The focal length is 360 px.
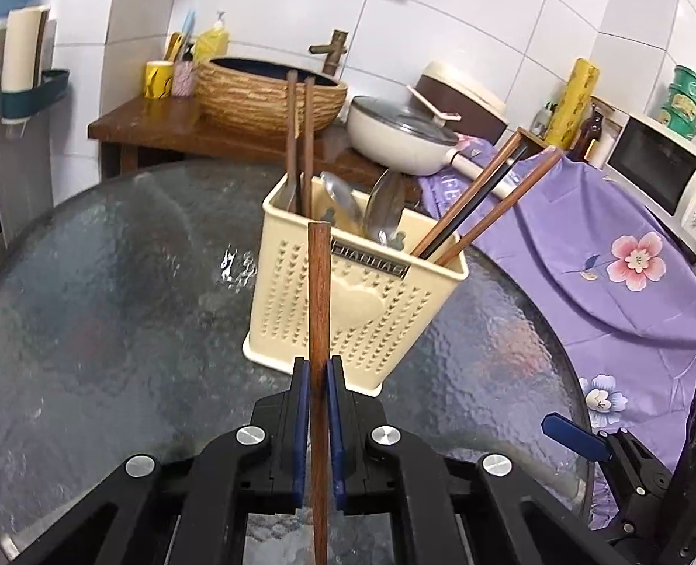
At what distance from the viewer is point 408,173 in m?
0.816

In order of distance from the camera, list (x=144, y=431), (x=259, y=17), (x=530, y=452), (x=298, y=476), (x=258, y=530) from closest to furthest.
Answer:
(x=298, y=476) < (x=258, y=530) < (x=144, y=431) < (x=530, y=452) < (x=259, y=17)

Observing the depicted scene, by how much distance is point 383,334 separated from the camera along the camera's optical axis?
0.272 metres

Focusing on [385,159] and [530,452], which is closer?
[530,452]

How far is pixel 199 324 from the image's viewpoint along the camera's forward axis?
12.66 inches

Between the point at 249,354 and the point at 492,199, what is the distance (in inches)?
27.25

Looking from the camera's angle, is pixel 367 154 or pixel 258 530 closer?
pixel 258 530

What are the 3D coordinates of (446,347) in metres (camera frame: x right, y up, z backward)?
(0.118, -0.077, -0.411)

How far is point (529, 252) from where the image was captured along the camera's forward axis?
2.501ft

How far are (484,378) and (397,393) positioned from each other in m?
0.123

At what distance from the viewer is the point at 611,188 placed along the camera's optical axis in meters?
0.791

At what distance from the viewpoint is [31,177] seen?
1.957 feet

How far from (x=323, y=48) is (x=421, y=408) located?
3.096 feet

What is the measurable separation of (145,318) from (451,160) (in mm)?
728

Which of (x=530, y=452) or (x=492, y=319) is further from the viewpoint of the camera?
(x=492, y=319)

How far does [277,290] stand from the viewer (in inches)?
10.15

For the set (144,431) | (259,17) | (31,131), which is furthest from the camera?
(259,17)

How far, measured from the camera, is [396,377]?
0.352m

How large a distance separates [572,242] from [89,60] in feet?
4.117

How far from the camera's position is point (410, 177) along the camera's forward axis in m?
0.826

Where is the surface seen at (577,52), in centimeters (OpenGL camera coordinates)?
(91.1, 86.7, -95.5)

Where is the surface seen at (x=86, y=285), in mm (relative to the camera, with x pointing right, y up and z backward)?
(-270, -5, -300)

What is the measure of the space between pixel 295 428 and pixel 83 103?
921 millimetres
